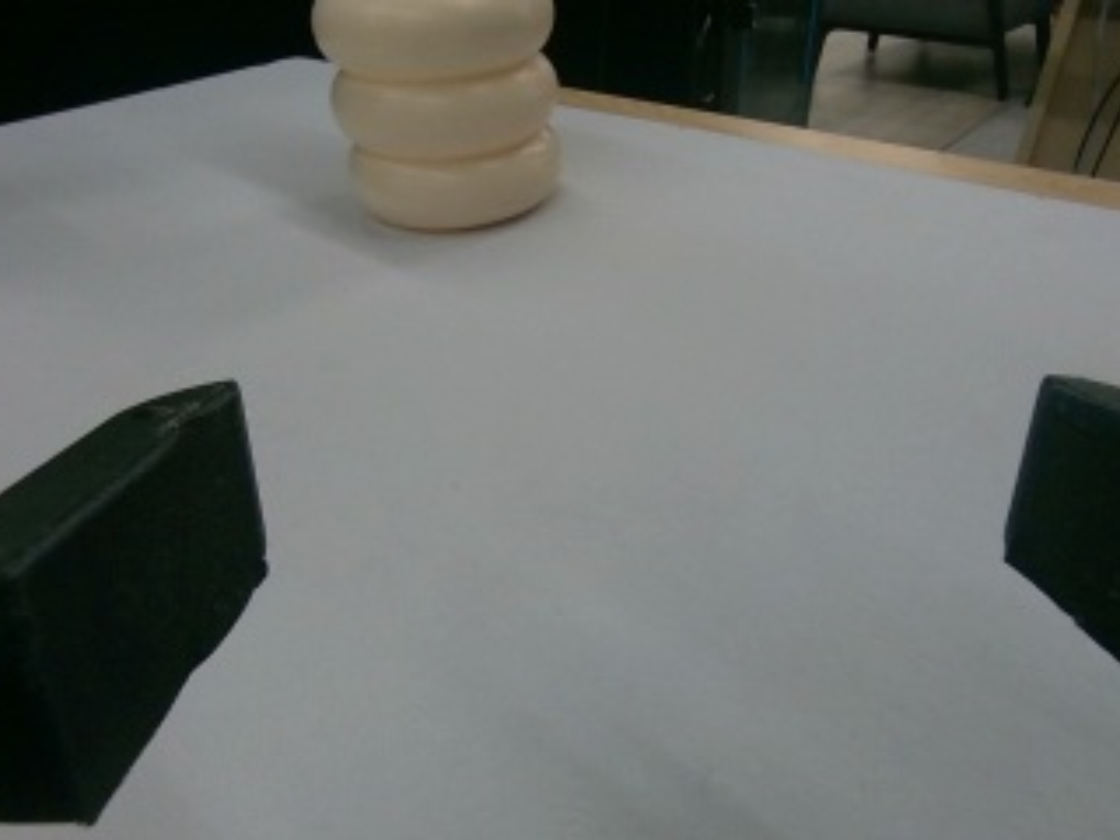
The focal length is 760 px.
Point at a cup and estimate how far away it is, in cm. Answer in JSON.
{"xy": [446, 124], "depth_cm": 31.5}
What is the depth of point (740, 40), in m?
1.512
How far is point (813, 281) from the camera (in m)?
0.297
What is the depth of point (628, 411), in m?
0.235
